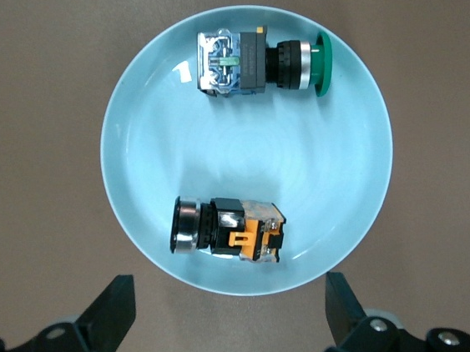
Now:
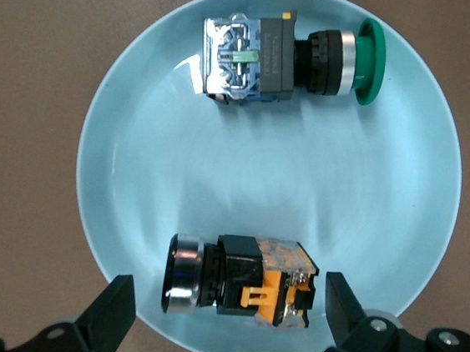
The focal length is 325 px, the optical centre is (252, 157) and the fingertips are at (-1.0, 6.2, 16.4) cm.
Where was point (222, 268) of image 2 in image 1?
[214, 220]
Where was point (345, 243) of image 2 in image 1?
[308, 203]
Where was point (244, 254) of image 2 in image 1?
[230, 209]
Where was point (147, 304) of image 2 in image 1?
[158, 252]
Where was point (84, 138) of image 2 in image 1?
[106, 124]
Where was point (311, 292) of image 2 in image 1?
[281, 235]
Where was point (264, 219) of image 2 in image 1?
[245, 186]
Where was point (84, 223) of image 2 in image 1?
[108, 191]
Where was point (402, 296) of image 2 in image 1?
[351, 241]
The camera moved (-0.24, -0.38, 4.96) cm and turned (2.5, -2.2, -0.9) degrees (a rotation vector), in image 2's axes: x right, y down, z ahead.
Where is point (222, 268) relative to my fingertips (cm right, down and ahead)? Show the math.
Match in image 1: (214, 220)
Lens distortion: small
With the camera's turn undone = (214, 220) rotated by (-2.5, 2.2, 0.9) degrees = (225, 234)
Shift in y = 234 − 268 = -34 px
Pixels from centre = 234 − 157 = 77 px
Depth = (focal length × move down − pixels from centre × move ahead) / shift = (325 × (-0.38) − 77 × 4.96) / (-34) = (-123.5 − 381.92) / (-34) = -505.42 / (-34) = 14.9 cm
Right of the camera = (x − centre x) × depth / focal length = (222 − 252) × 14.9 / 325 = -1.4 cm
Down from the camera = (y − centre y) × depth / focal length = (268 − 157) × 14.9 / 325 = 5.1 cm
Offset = (right, down, depth) − fingertips = (-1.4, 5.1, 14.9) − (-1.0, 6.2, 16.4) = (-0.4, -1.1, -1.5) cm
Is that point where the fingertips would close? maybe
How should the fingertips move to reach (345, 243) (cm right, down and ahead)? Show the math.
Match in image 1: (308, 203)
Lens distortion: small
With the camera's turn undone = (308, 203) rotated by (-2.5, 2.2, 0.9) degrees = (321, 219)
Shift in x = 321 − 345 = -24 px
Pixels from centre = 321 − 252 = 69 px
Depth = (focal length × move right − pixels from centre × move ahead) / shift = (325 × (-0.24) − 69 × 4.96) / (-24) = (-78 − 342.24) / (-24) = -420.24 / (-24) = 17.5 cm
Right of the camera = (x − centre x) × depth / focal length = (345 − 252) × 17.5 / 325 = 5.0 cm
Down from the camera = (y − centre y) × depth / focal length = (243 − 157) × 17.5 / 325 = 4.6 cm
Offset = (right, down, depth) − fingertips = (5.0, 4.6, 17.5) − (-1.0, 6.2, 16.4) = (6.0, -1.6, 1.1) cm
Is that point where the fingertips would close? no
